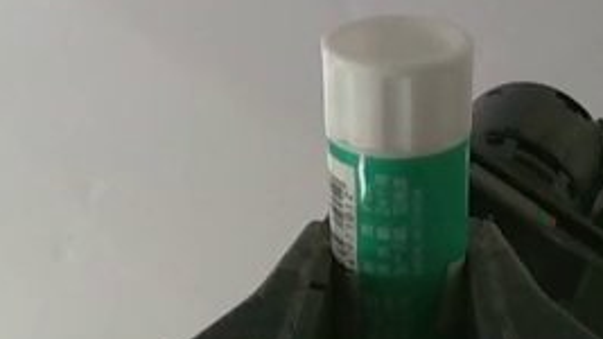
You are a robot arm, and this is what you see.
### Edge to edge, how wide is the small white cap @ (398, 71), in inches? Return JSON.
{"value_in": 0.7}

